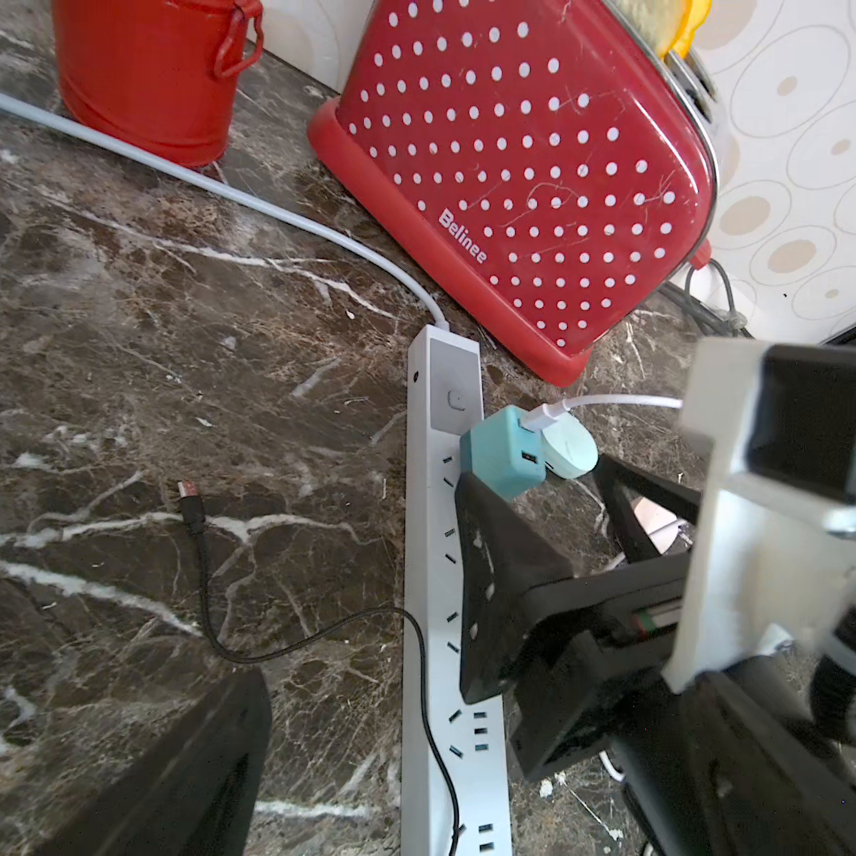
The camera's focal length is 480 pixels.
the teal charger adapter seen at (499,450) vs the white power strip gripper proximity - the teal charger adapter
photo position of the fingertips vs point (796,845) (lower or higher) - higher
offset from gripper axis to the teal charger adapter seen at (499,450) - 0.014 m right, 0.036 m down
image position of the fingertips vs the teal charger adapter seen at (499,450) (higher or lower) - lower
